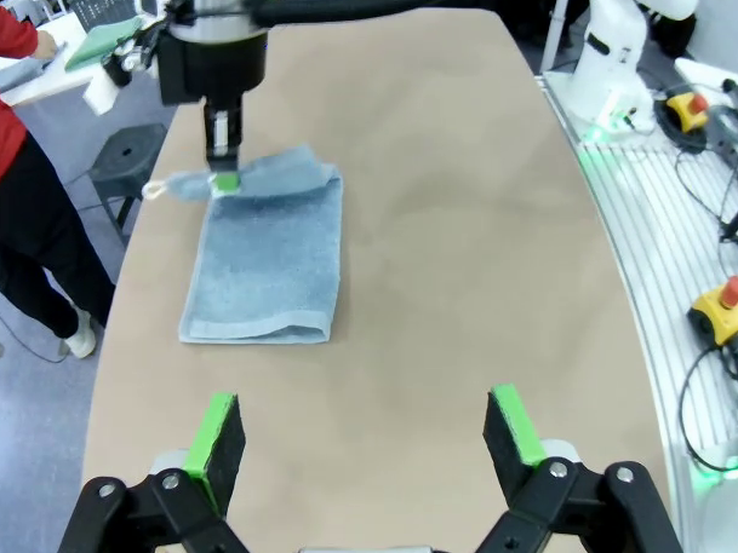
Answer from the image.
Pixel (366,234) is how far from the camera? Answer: Roughly 49.2 cm.
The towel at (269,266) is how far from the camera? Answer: Roughly 47.4 cm.
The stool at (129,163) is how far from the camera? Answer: Roughly 124.1 cm.
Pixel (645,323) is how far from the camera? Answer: Roughly 57.0 cm.
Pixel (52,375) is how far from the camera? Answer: Roughly 132.4 cm.
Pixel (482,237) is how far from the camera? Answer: Roughly 48.5 cm.
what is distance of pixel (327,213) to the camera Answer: Roughly 50.9 cm.
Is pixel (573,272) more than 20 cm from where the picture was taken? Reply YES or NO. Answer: YES.
